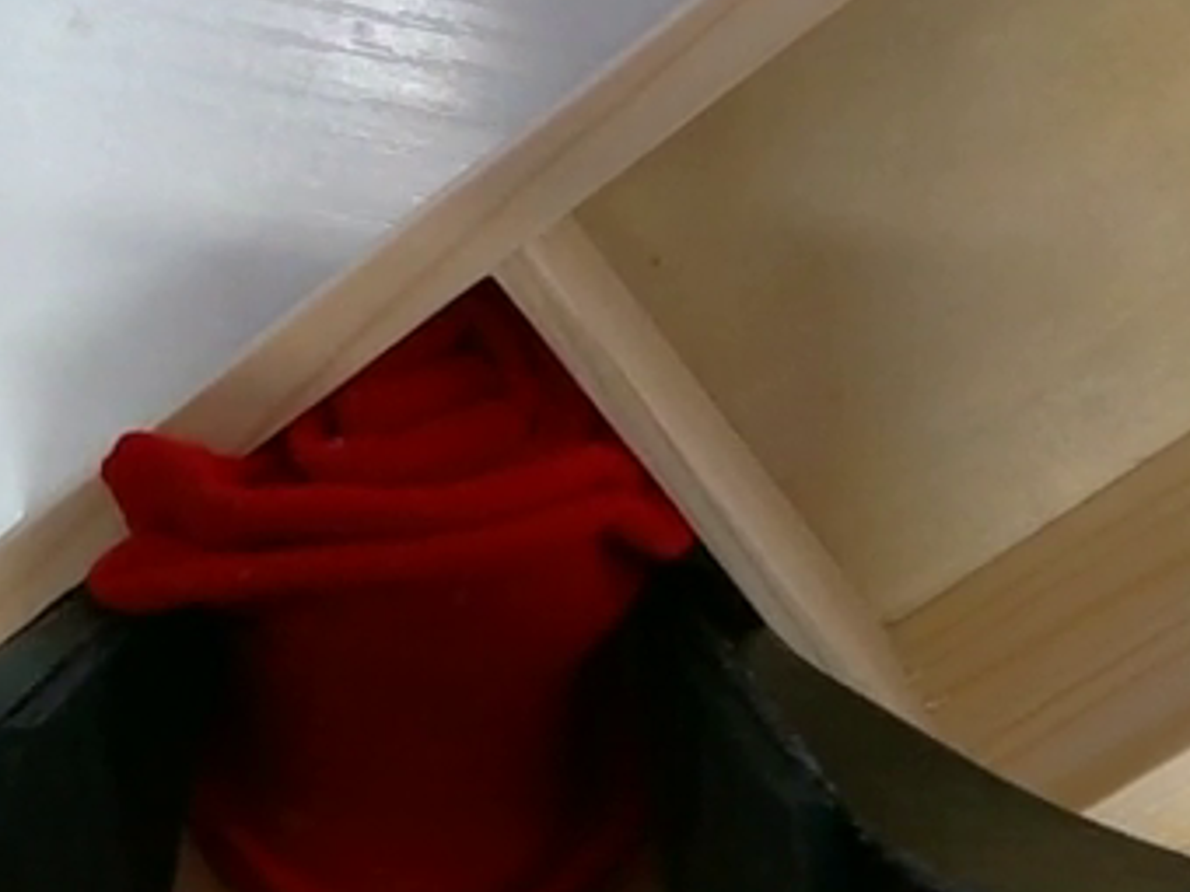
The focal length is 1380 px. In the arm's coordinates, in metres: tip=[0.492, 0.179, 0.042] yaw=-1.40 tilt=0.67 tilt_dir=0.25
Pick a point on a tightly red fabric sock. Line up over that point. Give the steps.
Tightly red fabric sock: at (418, 788)
Going straight down, the gripper lands at: (423, 577)
Gap right in the picture: about 0.001 m
Gap up in the picture: about -0.017 m
Picture right, in the arm's axes = (cos(yaw), sin(yaw)) = (cos(-1.40), sin(-1.40)) = (0.170, -0.985)
Picture up, in the arm's axes = (-sin(yaw), cos(yaw)) = (0.985, 0.170)
Move = gap right * picture right + gap up * picture up = 0.001 * (0.170, -0.985) + (-0.017) * (0.985, 0.170) = (-0.017, -0.004) m
New position = tip + move = (0.492, 0.179) + (-0.017, -0.004) = (0.475, 0.175) m
Distance to move = sqrt((-0.017)^2 + (-0.004)^2) = 0.017 m
Lined up before moving (within 0.02 m)? 0.017 < 0.02, so yes
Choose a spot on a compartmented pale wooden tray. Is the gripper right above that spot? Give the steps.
Compartmented pale wooden tray: at (1093, 299)
Going straight down, the gripper lands at: (423, 577)
Gap right in the picture: about 0.076 m
Gap up in the picture: about 0.029 m
Picture right, in the arm's axes = (cos(yaw), sin(yaw)) = (cos(-1.40), sin(-1.40)) = (0.170, -0.985)
Picture up, in the arm's axes = (-sin(yaw), cos(yaw)) = (0.985, 0.170)
Move = gap right * picture right + gap up * picture up = 0.076 * (0.170, -0.985) + 0.029 * (0.985, 0.170) = (0.041, -0.070) m
New position = tip + move = (0.492, 0.179) + (0.041, -0.070) = (0.533, 0.109) m
Distance to move = sqrt(0.041^2 + (-0.070)^2) = 0.081 m
Lined up (within 0.02 m)? 0.081 >= 0.02, so no
